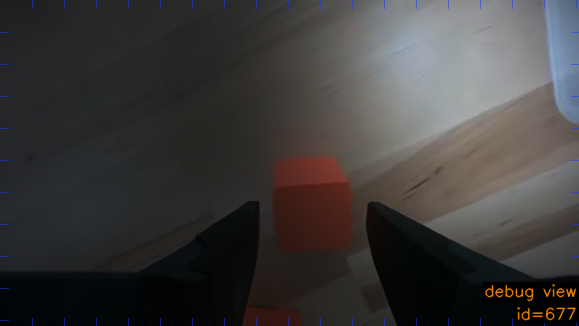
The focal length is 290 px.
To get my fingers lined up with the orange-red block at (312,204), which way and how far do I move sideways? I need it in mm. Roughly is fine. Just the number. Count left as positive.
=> 2
